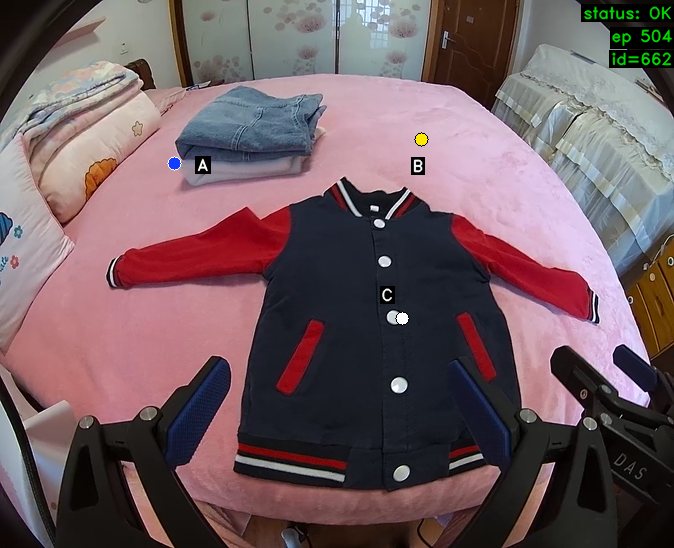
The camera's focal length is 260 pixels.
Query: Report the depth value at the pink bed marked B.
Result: It's roughly 0.578 metres from the lens.
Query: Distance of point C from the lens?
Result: 0.289 metres from the camera.
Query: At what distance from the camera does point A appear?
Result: Point A sits about 0.537 metres away.
